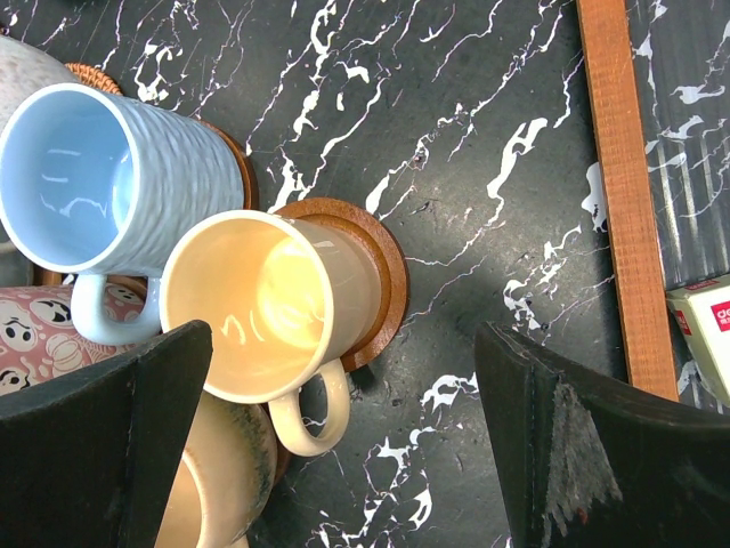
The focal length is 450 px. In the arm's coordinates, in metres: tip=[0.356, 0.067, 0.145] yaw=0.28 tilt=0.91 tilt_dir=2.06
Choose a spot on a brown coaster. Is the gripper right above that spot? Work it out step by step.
Brown coaster: pixel (327, 211)
Where the gripper would land: (400, 307)
Error right in the picture ≈ -0.043 m
Error up in the picture ≈ 0.058 m
Picture right, in the arm's axes = (cos(yaw), sin(yaw)) = (cos(0.28), sin(0.28)) = (0.961, 0.276)
Picture up, in the arm's axes = (-sin(yaw), cos(yaw)) = (-0.276, 0.961)
Move = error right × picture right + error up × picture up = -0.043 × (0.961, 0.276) + 0.058 × (-0.276, 0.961) = (-0.057, 0.044) m
Goal = tip + move = (0.356, 0.067) + (-0.057, 0.044) = (0.299, 0.111) m
Length of the move = √((-0.057)² + 0.044²) = 0.072 m
Lined up (within 0.02 m)? 0.072 ≥ 0.02, so no
